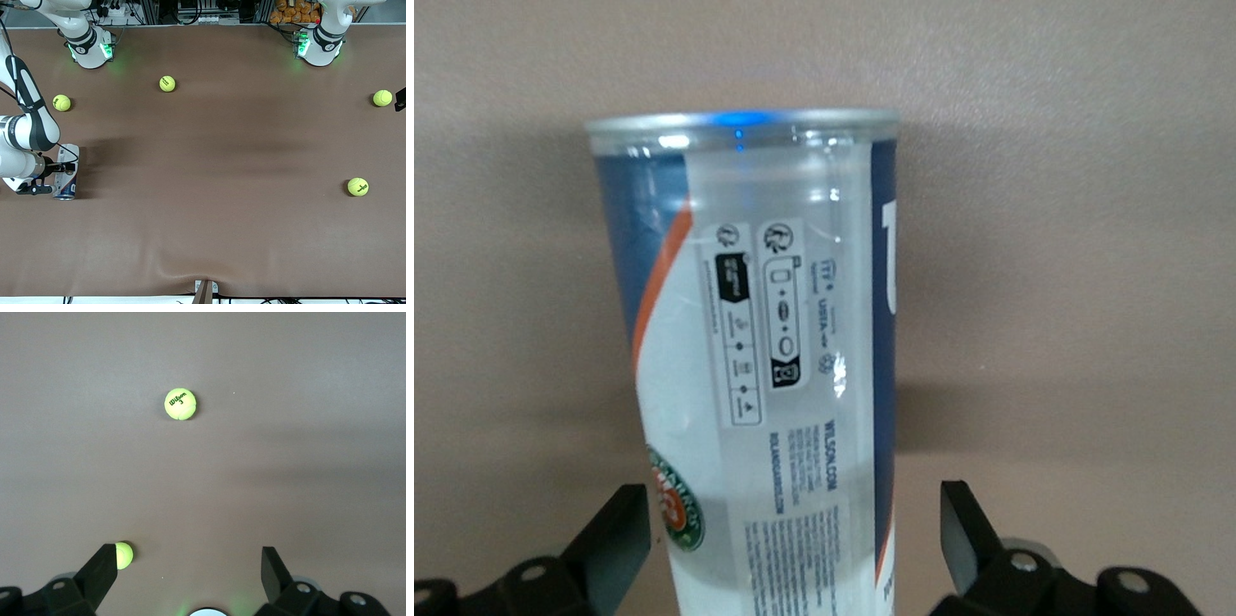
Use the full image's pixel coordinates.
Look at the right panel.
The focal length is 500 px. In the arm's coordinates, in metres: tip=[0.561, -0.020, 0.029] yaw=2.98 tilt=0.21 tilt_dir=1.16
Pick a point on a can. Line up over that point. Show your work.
Can: at (769, 386)
Going straight down, the gripper lands at: (795, 490)
Error right in the picture ~ 0.001 m
Error up in the picture ~ 0.058 m
Picture right, in the arm's axes = (cos(yaw), sin(yaw)) = (cos(2.98), sin(2.98)) = (-0.987, 0.161)
Picture up, in the arm's axes = (-sin(yaw), cos(yaw)) = (-0.161, -0.987)
Move = error right * picture right + error up * picture up = 0.001 * (-0.987, 0.161) + 0.058 * (-0.161, -0.987) = (-0.010, -0.057) m
New position = tip + move = (0.561, -0.020) + (-0.010, -0.057) = (0.551, -0.077) m
Length of the move = sqrt((-0.010)**2 + (-0.057)**2) = 0.058 m
Lined up to begin with (within 0.02 m)? 0.058 >= 0.02, so no
